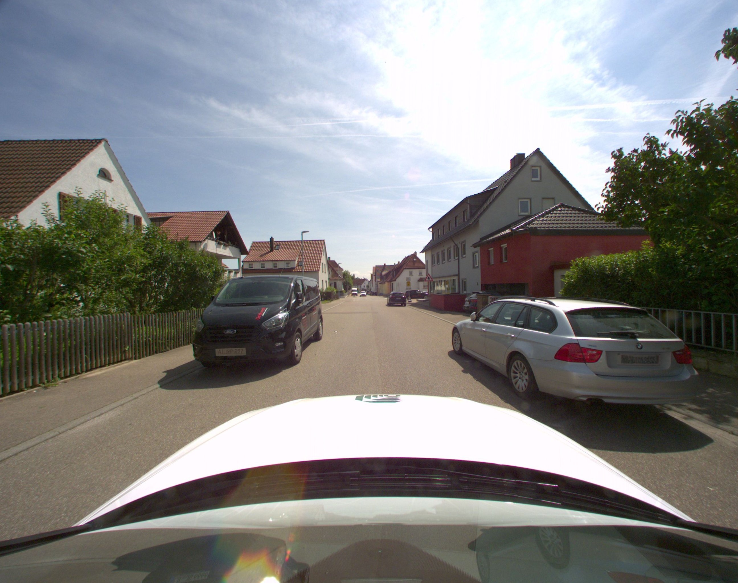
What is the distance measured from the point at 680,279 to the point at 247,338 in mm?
8279

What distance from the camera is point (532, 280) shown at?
14848 millimetres

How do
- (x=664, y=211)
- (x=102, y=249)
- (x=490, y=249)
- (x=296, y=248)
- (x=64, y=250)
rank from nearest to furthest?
(x=64, y=250)
(x=664, y=211)
(x=102, y=249)
(x=490, y=249)
(x=296, y=248)

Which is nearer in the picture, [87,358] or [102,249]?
[87,358]

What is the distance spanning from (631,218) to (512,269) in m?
11.2

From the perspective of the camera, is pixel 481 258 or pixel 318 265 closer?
pixel 481 258

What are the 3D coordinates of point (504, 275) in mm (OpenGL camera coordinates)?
(8321, 929, -17584)

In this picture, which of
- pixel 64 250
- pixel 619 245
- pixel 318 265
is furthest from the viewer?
pixel 318 265

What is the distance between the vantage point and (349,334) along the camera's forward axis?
32.6 ft

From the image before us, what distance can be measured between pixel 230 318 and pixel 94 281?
4.73 m

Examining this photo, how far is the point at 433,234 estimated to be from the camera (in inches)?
1357

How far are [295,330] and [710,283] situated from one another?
28.0 ft

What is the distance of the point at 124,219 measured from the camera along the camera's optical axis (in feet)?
24.1

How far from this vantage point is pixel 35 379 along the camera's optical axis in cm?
444

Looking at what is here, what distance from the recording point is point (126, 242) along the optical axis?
762cm

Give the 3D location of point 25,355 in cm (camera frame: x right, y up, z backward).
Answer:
(-564, -105, -446)

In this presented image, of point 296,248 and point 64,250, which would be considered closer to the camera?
point 64,250

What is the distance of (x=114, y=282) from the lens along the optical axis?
678 centimetres

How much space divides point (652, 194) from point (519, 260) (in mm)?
10293

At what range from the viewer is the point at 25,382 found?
4.31m

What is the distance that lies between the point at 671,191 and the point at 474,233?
56.1ft

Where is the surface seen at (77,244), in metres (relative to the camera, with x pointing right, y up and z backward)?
(-6.25, 0.94, -5.82)

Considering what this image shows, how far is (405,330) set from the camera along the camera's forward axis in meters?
10.9
